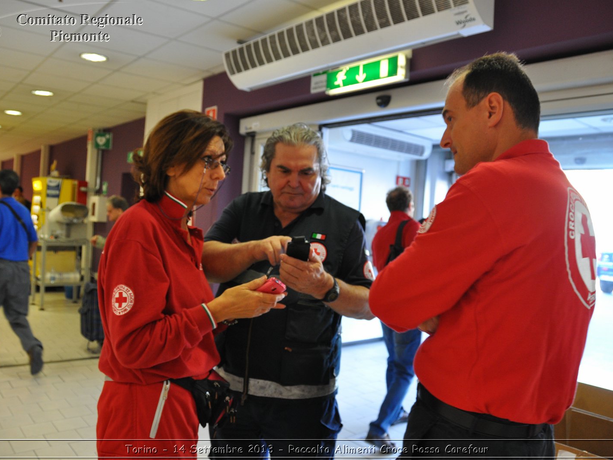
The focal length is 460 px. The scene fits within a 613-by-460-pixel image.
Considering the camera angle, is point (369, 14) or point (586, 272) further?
point (369, 14)

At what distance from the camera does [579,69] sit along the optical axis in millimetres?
2526

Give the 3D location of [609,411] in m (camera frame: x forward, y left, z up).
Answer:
(2.05, -1.35, -0.81)

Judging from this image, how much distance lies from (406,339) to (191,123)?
2790 mm

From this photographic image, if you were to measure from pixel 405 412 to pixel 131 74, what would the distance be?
14.9ft

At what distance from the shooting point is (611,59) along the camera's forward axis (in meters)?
2.40

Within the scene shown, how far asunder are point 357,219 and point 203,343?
28.9 inches

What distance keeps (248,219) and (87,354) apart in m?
4.17

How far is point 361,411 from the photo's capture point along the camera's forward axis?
4.00m

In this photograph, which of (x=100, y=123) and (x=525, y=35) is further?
(x=100, y=123)

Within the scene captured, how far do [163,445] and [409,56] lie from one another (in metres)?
2.91

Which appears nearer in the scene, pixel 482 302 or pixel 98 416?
pixel 482 302

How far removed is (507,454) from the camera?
3.42 feet

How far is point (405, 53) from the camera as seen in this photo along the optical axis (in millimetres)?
3229

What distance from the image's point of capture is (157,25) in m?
3.77

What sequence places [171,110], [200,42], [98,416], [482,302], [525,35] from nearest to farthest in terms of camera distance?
[482,302] < [98,416] < [525,35] < [200,42] < [171,110]

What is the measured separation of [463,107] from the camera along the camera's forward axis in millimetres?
1184

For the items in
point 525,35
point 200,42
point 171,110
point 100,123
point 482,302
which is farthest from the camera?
point 100,123

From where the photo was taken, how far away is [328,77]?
3.77 metres

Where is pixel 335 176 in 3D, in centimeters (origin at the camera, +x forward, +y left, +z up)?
(589, -38, 68)

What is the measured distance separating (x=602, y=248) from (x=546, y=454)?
1.92 m

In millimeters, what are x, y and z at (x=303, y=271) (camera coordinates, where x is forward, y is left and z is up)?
(1398, 8, -127)

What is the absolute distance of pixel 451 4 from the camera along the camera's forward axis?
257cm
